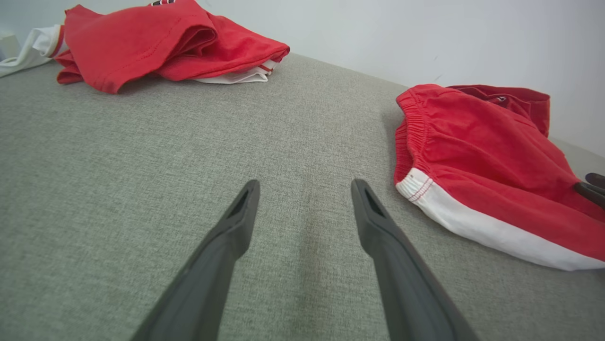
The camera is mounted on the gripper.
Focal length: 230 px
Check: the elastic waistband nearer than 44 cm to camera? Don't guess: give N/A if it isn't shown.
Yep.

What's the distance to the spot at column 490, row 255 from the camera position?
16.1 cm.

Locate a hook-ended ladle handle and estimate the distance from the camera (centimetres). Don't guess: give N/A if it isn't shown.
N/A

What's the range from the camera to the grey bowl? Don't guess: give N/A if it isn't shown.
N/A

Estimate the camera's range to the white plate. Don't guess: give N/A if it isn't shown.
N/A

